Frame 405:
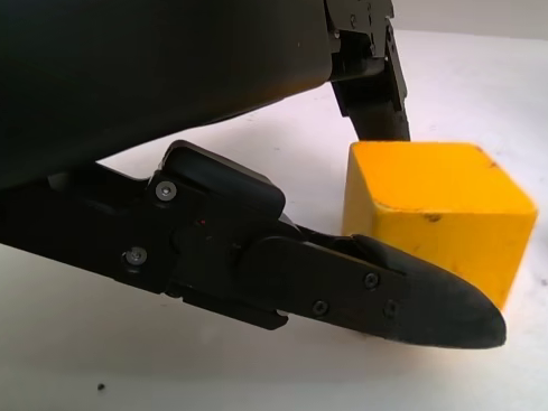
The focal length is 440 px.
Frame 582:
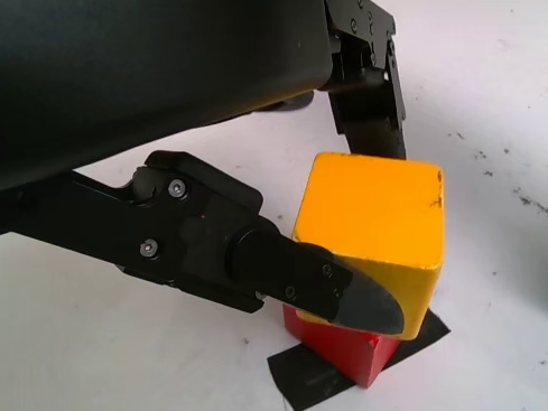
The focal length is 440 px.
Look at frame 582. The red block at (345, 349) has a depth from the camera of 0.184 meters.
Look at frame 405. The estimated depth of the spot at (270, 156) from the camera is 0.258 meters.
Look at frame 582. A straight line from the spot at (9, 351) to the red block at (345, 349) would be 0.161 meters long.
